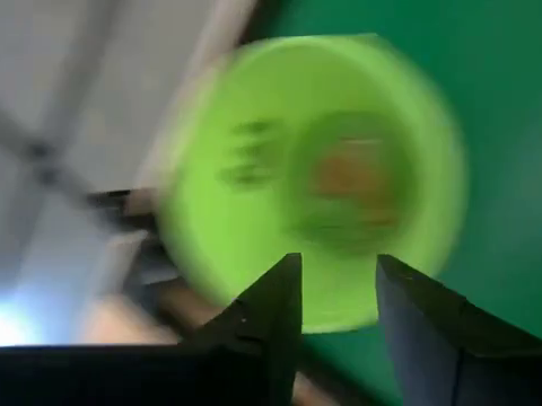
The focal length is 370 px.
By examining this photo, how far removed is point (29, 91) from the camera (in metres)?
1.636

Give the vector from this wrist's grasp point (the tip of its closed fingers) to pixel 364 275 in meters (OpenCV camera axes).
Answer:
(0.039, 0.026, 0.121)

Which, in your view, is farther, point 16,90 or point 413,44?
point 16,90

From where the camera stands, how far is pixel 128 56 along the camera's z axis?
1.402 metres

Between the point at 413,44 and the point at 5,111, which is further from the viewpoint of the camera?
the point at 5,111

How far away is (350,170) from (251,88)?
98 mm

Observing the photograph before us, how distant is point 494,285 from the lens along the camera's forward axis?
0.818 ft

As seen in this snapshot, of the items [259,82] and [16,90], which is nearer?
[259,82]

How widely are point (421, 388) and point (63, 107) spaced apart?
1.781 meters

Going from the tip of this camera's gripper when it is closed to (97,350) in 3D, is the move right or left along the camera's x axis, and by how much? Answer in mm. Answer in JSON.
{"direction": "left", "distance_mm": 38}

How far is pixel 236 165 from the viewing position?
25.9 centimetres

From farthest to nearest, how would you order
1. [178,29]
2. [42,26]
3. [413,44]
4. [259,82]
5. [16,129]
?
[16,129] → [42,26] → [178,29] → [413,44] → [259,82]

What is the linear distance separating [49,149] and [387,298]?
183.0 cm

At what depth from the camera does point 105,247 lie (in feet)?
5.149

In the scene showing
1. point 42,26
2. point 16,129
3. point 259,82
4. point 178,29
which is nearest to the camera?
point 259,82

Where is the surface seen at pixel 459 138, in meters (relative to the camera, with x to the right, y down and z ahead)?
(0.135, -0.047, 0.249)

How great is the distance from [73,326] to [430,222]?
73.86 inches

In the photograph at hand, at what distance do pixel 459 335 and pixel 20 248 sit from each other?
6.832ft

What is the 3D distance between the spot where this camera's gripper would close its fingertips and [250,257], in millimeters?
140

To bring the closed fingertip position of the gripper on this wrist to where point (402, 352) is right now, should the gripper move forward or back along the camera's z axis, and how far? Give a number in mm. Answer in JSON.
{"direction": "back", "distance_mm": 26}

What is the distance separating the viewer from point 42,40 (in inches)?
61.85

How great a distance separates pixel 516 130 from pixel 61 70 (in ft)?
5.654

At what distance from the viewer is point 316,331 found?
18.6 cm

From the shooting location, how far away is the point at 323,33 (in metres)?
0.281

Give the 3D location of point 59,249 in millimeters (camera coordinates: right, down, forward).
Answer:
(-914, 204, 1674)

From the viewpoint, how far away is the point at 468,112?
24.5cm

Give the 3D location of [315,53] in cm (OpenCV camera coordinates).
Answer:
(2.2, -7.3, 17.7)
